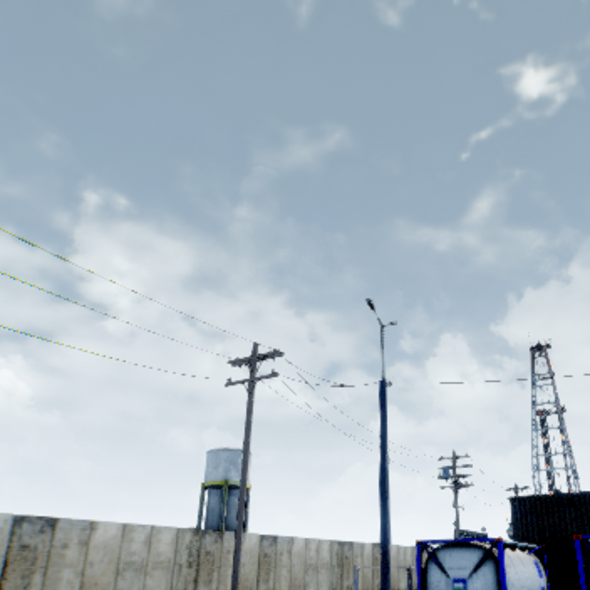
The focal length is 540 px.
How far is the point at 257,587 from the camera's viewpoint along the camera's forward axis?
22.8 metres

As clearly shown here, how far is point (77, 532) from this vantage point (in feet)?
57.1

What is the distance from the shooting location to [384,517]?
48.8 feet

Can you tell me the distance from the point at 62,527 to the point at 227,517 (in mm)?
32997

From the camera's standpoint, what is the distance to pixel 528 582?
17.2 m

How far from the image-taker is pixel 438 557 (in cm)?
1646

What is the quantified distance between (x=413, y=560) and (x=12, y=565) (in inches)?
1103

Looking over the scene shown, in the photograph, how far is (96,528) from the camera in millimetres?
17891

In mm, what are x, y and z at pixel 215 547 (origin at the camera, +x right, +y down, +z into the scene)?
(-3094, 10414, 21597)

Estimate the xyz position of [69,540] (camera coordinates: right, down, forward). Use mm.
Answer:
(-6796, 7732, 17098)

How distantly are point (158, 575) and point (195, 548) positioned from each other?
1.90 metres

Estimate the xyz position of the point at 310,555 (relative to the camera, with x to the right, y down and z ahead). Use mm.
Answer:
(938, 13500, 26400)

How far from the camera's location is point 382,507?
1503 cm

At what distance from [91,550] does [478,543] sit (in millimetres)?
12445

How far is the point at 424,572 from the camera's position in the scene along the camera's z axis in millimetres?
16560

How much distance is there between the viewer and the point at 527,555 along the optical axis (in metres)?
18.9

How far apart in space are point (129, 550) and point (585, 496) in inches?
899
